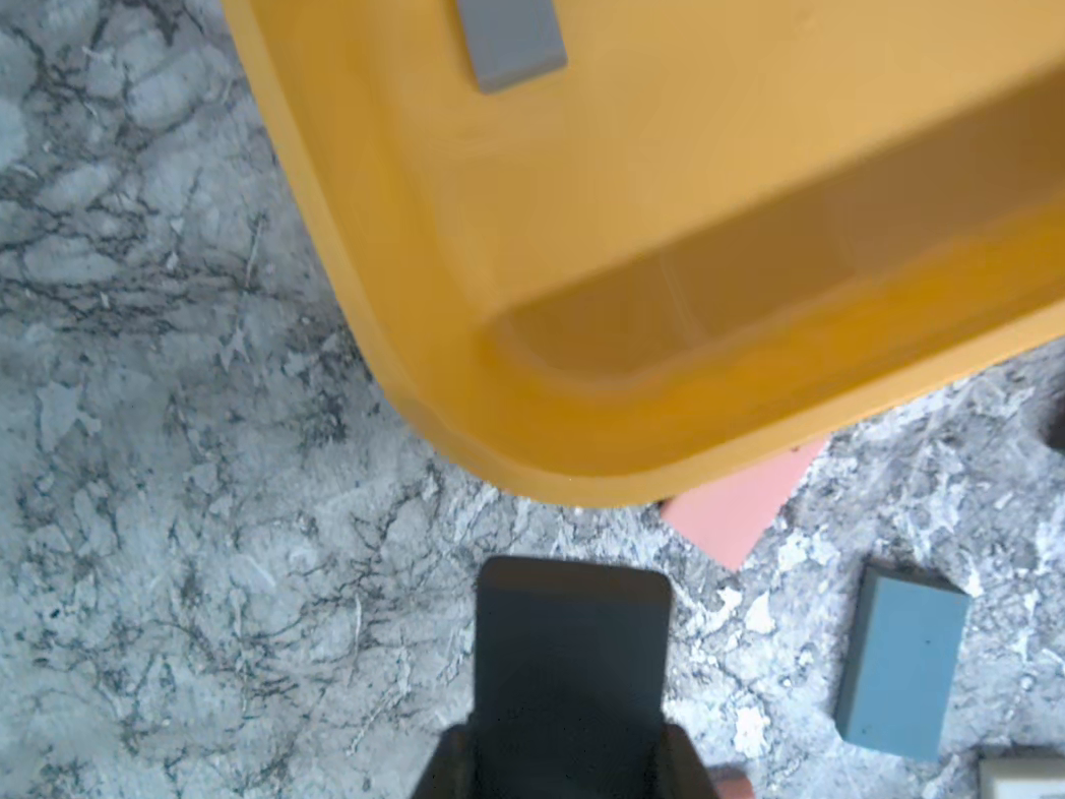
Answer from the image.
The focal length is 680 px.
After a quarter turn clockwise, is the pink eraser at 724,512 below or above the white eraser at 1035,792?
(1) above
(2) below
1
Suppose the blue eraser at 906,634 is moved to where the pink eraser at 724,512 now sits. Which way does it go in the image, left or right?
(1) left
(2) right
1
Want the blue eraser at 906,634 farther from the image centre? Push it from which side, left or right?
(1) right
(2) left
2
